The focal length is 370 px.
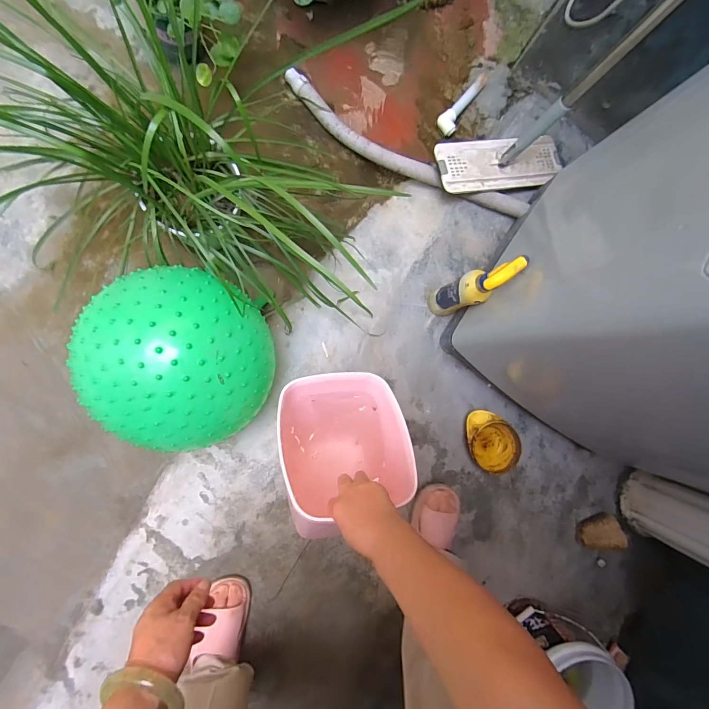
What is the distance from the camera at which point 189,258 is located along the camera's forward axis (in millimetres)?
676

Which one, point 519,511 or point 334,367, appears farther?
point 519,511

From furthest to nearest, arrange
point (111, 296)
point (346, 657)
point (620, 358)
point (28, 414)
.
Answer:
point (620, 358)
point (346, 657)
point (28, 414)
point (111, 296)

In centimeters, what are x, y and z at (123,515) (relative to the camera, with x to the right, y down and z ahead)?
(-48.4, 33.7, 77.4)

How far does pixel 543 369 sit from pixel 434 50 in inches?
33.65

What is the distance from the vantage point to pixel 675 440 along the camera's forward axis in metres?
0.844

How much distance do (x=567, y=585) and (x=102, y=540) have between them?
3.584 ft

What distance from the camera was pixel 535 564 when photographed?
922 mm

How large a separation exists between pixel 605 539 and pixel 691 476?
0.759 ft

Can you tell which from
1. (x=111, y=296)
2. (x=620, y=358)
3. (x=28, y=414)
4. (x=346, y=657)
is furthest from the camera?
(x=620, y=358)

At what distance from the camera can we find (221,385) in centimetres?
55.4

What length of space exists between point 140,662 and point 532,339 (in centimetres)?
84.0

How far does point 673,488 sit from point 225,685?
3.310 ft

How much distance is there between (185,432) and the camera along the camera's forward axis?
0.556 m

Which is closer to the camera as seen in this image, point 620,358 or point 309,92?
point 309,92

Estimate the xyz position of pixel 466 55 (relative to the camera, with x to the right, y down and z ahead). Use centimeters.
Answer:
(29.1, -77.8, 96.3)

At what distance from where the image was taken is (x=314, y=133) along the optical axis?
0.889m

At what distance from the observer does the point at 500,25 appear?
0.970 metres

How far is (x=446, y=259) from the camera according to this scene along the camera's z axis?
2.910ft

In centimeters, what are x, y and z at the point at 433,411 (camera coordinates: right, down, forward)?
(18.6, 13.4, 86.7)

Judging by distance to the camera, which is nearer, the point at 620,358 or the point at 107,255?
the point at 107,255

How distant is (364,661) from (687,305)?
103.9 cm

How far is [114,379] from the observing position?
1.651 feet
